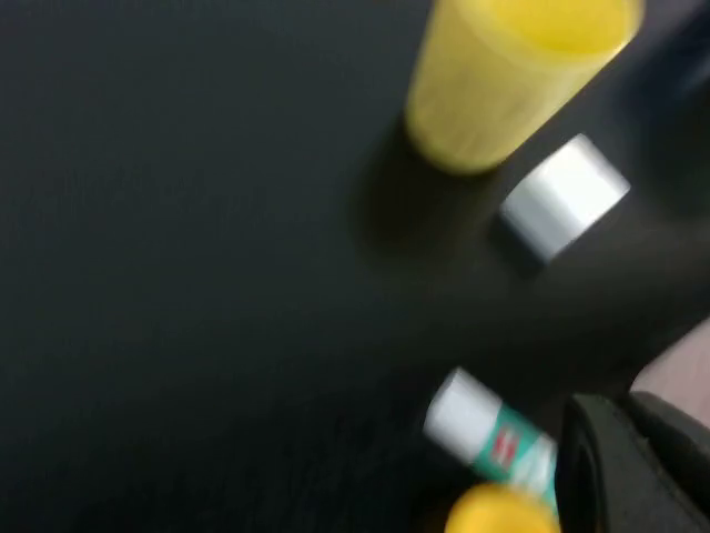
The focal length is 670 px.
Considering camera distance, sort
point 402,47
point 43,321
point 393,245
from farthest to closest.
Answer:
1. point 402,47
2. point 393,245
3. point 43,321

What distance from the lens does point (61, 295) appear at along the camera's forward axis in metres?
0.268

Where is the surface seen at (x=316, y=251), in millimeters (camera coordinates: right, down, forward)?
(-18, -10, 303)

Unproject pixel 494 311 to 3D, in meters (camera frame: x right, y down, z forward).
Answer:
(0.062, 0.018, 0.307)

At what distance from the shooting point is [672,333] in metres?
0.322

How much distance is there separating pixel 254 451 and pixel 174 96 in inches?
6.85

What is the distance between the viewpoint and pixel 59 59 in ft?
1.052

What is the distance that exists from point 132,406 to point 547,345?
0.178 meters

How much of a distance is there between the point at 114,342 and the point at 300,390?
2.94 inches

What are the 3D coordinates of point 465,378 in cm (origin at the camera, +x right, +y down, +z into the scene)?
(4.6, 4.5, 28.9)

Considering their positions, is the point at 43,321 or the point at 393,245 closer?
the point at 43,321

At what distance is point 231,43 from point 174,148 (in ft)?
0.237

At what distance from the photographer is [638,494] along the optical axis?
0.270ft

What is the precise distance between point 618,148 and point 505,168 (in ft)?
0.235

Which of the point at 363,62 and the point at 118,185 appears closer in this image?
the point at 118,185

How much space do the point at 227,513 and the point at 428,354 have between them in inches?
4.08

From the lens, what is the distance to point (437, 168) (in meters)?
0.339

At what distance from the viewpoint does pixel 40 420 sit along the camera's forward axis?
0.805ft

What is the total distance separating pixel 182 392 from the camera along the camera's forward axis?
0.261 m

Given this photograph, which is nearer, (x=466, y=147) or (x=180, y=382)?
(x=180, y=382)

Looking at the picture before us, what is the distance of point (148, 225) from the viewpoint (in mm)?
291

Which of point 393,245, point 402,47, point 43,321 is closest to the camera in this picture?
point 43,321

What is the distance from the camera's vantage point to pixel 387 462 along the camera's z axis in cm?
26.5
